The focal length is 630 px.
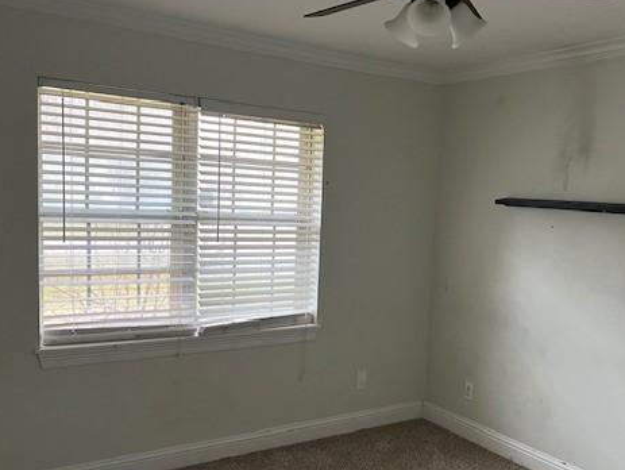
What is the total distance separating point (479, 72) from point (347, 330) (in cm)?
172

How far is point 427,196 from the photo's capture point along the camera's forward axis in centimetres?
404

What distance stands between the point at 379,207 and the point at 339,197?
0.99ft

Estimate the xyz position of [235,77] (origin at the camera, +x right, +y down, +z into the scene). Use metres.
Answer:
(-0.39, -0.81, 3.34)

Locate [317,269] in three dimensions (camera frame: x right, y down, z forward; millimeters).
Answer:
(34, 201, 3676)

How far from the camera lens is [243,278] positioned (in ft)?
11.4

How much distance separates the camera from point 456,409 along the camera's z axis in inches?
154

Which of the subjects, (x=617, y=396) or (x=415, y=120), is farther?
(x=415, y=120)

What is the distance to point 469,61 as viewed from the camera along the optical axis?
11.8 feet

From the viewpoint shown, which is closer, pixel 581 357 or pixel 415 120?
pixel 581 357

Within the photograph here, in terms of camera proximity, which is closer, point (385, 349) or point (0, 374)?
point (0, 374)

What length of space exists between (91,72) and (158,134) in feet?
1.31

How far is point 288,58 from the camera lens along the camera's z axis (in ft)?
11.4

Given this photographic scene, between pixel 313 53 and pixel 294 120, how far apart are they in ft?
1.24

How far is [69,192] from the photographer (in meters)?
3.00

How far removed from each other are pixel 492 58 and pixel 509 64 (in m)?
0.10

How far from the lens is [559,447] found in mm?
3224

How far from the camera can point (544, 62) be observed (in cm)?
333

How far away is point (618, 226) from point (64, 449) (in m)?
2.86

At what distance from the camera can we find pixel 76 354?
3035 mm

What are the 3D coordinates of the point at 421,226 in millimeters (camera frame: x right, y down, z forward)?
(706, -56, 4045)
